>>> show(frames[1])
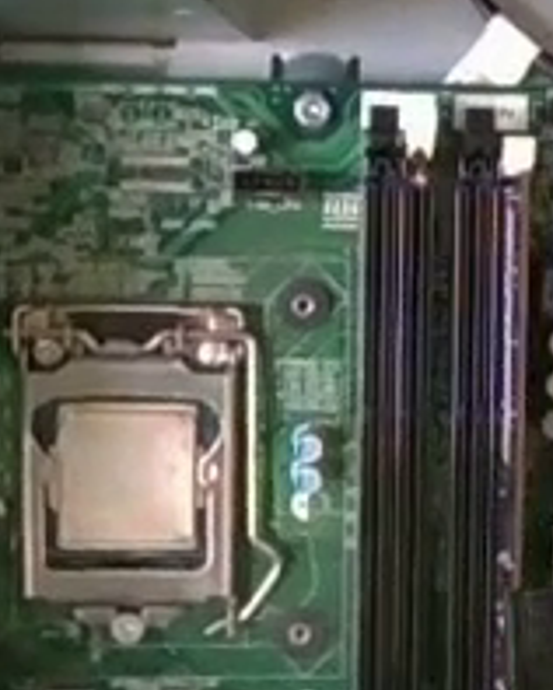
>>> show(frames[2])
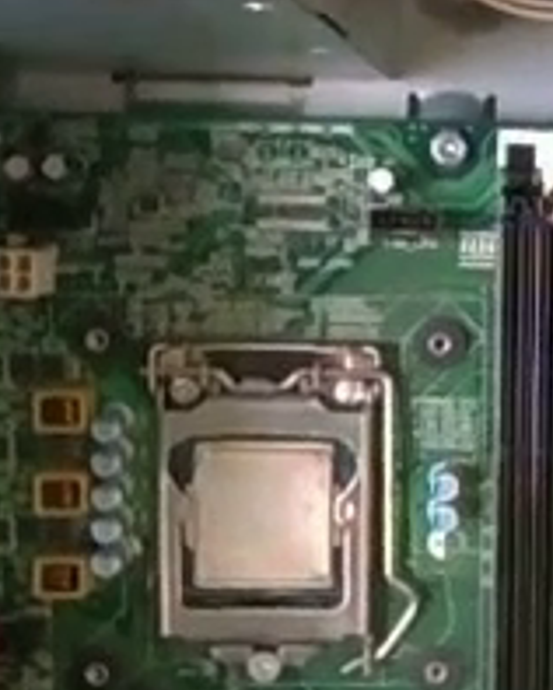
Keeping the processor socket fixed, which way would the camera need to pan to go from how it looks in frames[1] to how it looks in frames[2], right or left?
Left
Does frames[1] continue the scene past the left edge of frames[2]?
No
